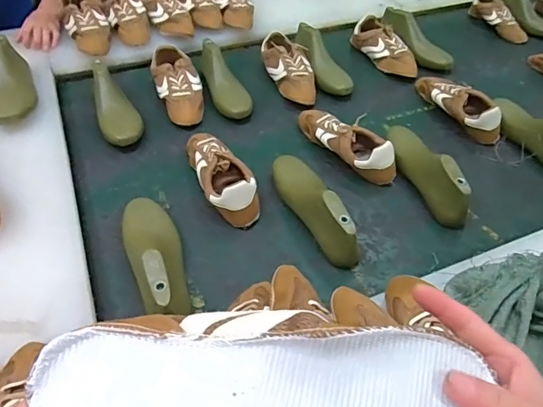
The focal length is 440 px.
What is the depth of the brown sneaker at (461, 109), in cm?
101.7
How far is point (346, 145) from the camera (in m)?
0.867
